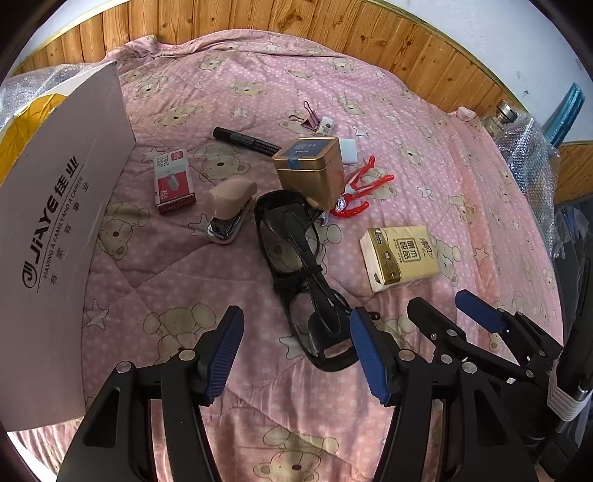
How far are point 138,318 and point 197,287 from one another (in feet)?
0.19

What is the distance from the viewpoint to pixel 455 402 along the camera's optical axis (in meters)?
0.05

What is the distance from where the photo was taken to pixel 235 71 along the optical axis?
1.020ft

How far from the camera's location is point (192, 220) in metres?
0.19

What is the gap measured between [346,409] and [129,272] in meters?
0.21

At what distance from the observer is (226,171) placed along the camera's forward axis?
0.22 meters

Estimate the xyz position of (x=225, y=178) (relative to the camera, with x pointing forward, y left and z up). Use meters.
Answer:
(0.213, 0.072, 0.073)

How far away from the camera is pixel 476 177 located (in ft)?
1.16

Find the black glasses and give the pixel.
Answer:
(297, 260)

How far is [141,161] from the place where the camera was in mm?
201

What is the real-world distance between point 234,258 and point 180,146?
0.16 meters

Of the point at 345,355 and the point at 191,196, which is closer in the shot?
the point at 345,355

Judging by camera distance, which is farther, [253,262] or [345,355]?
[253,262]

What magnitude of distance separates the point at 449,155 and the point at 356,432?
1.567 feet

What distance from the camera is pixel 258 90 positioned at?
0.30 meters

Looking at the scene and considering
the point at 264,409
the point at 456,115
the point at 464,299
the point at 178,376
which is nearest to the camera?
the point at 178,376

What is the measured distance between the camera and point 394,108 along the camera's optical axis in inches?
14.85

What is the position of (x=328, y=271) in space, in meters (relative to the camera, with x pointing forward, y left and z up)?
(0.193, -0.028, -0.017)
